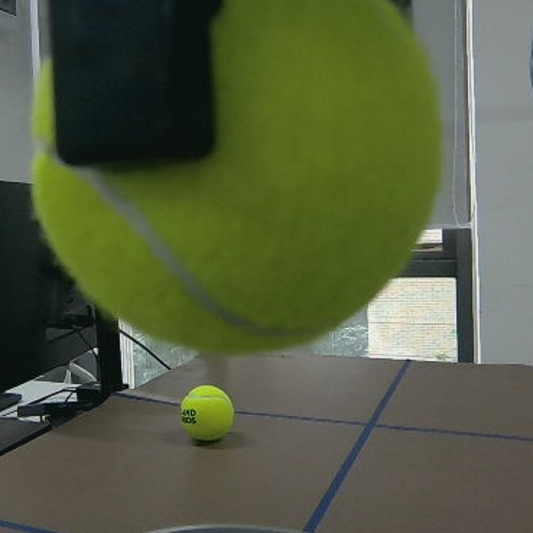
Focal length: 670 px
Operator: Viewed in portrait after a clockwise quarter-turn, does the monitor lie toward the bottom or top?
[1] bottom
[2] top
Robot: 2
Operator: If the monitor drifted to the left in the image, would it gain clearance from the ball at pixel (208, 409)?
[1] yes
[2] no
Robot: 1
